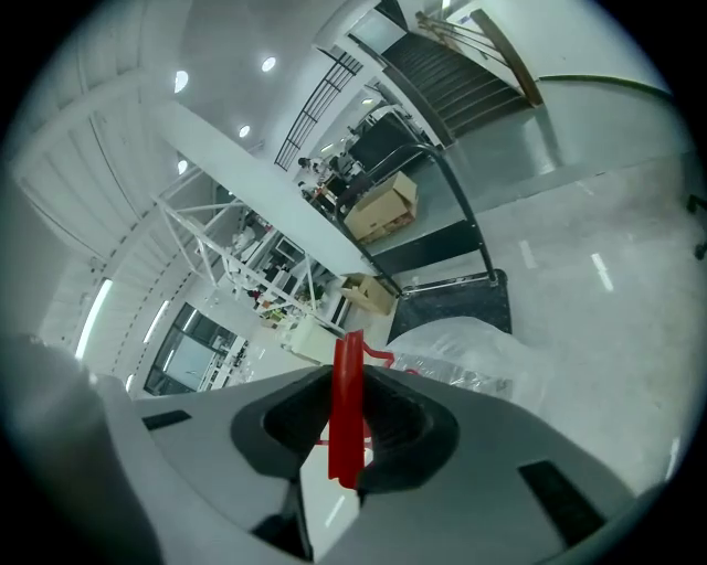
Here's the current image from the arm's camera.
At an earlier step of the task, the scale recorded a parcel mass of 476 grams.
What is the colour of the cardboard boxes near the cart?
Light brown
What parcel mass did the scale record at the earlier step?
The scale recorded a parcel mass of 476 grams.
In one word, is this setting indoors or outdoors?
Indoors
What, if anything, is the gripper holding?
A red strip-like object
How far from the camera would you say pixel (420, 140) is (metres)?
1.59 metres.
